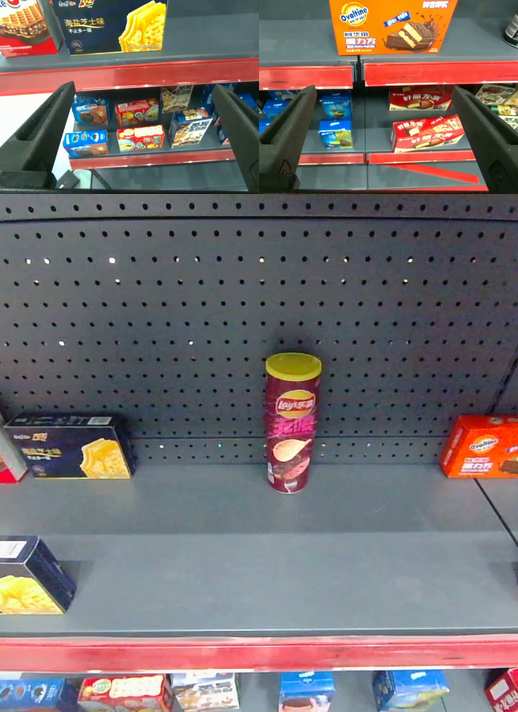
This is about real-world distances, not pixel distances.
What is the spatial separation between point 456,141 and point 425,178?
0.368m

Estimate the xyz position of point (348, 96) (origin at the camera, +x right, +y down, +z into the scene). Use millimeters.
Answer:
(-138, -1, 600)

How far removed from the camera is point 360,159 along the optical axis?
644 mm

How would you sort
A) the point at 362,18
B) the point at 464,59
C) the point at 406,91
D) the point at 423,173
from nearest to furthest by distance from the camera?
1. the point at 362,18
2. the point at 464,59
3. the point at 406,91
4. the point at 423,173

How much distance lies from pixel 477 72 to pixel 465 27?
4.38 inches

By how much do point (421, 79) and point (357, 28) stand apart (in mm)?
144

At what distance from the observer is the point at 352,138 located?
23.98 inches

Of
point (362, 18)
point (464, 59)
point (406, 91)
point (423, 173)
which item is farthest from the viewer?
point (423, 173)

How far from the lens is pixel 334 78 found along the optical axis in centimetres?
30.7

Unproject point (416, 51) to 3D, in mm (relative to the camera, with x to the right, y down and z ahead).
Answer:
(49, -80, 317)

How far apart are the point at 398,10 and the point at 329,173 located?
68.6 centimetres

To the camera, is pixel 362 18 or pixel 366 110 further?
pixel 366 110

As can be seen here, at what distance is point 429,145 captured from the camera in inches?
24.95

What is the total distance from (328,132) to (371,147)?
0.591ft

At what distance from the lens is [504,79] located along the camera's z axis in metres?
0.348

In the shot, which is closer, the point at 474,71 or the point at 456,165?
the point at 474,71

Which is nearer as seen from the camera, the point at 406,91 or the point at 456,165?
the point at 406,91

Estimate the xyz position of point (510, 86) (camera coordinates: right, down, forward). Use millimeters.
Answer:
(418, -35, 648)

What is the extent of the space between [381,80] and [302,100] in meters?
0.230

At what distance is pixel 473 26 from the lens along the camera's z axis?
1.273 ft

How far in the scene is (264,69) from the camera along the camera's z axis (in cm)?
28.2

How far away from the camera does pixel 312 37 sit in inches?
13.24

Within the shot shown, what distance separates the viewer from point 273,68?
28.5 centimetres
